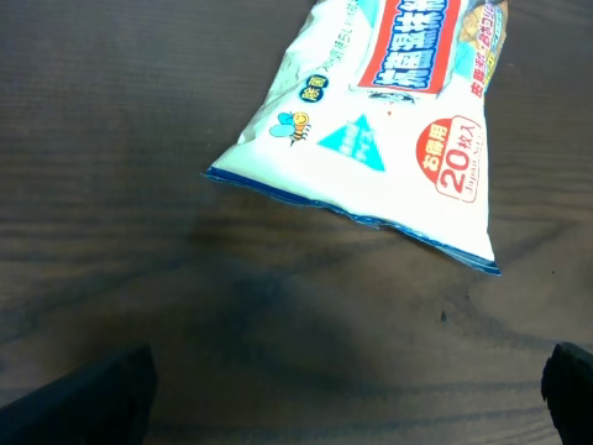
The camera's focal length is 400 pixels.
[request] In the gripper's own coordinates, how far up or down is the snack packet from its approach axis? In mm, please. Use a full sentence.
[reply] To bring the jaws onto the snack packet vertically in the wrist view, the gripper should travel 24 mm up.
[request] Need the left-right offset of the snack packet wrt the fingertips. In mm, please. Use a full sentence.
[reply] The side offset from the fingertips to the snack packet works out to 8 mm to the right.
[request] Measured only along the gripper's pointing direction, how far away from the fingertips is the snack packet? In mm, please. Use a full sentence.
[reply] Measured along the approach axis, the fingertips are short of the snack packet by 109 mm.
